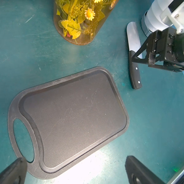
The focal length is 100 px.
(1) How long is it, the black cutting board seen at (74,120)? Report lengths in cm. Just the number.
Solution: 31.1
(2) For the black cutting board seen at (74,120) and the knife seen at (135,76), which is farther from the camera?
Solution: knife
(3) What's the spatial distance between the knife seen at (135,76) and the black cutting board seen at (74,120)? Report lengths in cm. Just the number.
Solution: 24.0
